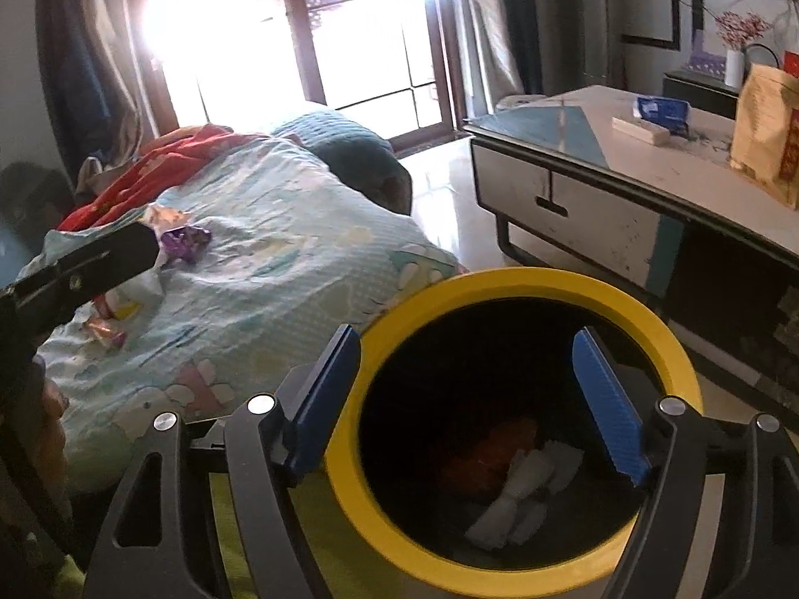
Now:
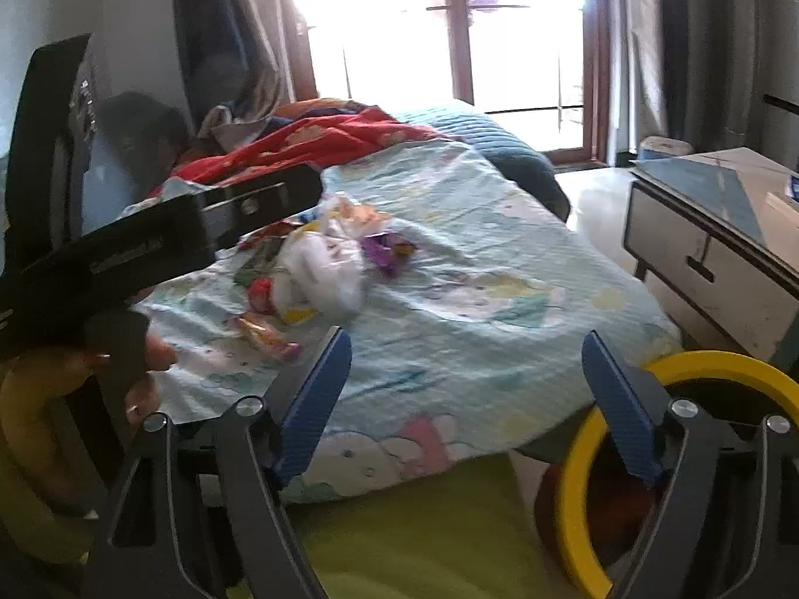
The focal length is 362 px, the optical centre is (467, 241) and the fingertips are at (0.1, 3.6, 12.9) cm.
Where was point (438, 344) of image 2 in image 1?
[205, 304]
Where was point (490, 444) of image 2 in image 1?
[249, 383]
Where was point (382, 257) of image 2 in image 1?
[180, 247]
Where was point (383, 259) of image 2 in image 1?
[181, 249]
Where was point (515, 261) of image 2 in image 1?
[285, 225]
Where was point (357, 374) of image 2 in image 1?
[153, 342]
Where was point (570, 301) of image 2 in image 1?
[318, 246]
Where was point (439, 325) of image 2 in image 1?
[206, 289]
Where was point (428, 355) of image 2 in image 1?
[198, 315]
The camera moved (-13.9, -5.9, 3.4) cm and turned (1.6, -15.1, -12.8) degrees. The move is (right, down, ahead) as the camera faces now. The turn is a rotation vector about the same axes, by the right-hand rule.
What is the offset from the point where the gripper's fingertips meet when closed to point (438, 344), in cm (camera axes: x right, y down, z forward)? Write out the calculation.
In image 1: (205, 304)
Lens distortion: too large to triangulate
Estimated depth ~ 26.4 cm
Right of the camera ~ -2.2 cm
Down from the camera ~ 7.8 cm
From the fingertips = (right, down, depth) - fingertips = (-2.2, 7.8, 26.4) - (0.1, 3.6, 12.9) = (-2.3, 4.2, 13.5) cm
Is that point where the fingertips would close? no
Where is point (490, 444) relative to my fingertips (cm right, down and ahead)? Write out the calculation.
In image 1: (249, 383)
Lens distortion: too large to triangulate
Estimated depth ~ 22.2 cm
Right of the camera ~ 1.6 cm
Down from the camera ~ 14.0 cm
From the fingertips = (right, down, depth) - fingertips = (1.6, 14.0, 22.2) - (0.1, 3.6, 12.9) = (1.5, 10.4, 9.3) cm
Is that point where the fingertips would close? no
